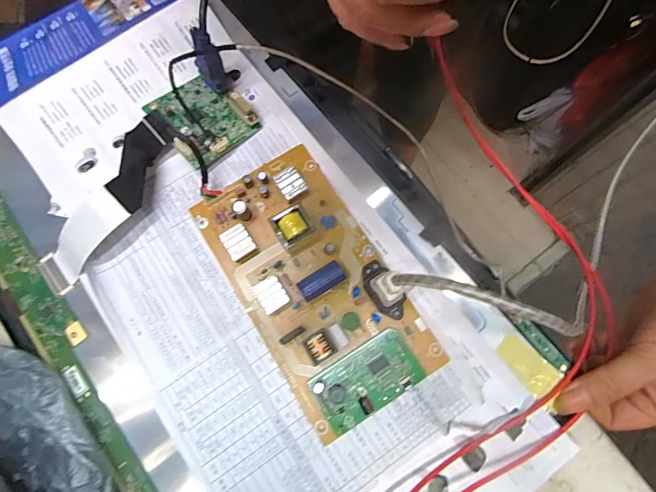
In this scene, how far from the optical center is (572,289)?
3.930ft

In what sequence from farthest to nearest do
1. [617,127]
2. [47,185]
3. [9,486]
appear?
[617,127] → [47,185] → [9,486]

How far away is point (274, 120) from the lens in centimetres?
33.0

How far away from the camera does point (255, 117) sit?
12.57 inches

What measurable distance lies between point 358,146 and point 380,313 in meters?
0.147

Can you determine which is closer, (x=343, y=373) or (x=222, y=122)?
(x=343, y=373)

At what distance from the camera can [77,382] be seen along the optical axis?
0.287 metres

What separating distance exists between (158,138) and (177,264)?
0.359 ft

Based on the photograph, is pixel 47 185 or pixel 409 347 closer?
pixel 409 347

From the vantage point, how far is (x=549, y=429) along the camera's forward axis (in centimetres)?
26.5

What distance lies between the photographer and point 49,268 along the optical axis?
1.010ft

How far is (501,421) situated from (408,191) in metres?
0.190

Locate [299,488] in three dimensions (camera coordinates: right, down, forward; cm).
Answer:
(-2.0, 17.5, 26.4)

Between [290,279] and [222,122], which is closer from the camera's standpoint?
[290,279]

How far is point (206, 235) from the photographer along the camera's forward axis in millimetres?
305

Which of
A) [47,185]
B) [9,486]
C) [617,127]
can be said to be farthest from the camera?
[617,127]

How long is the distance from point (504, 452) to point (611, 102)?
3.616 ft

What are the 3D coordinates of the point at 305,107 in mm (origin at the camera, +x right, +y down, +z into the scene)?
(-20, -126, 333)

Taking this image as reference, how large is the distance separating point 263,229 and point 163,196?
0.092 meters

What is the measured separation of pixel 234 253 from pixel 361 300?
10.6 centimetres

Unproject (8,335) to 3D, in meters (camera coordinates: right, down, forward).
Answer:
(-0.266, 0.075, 0.306)

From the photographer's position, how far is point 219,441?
273 millimetres

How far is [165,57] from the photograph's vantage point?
0.336 metres
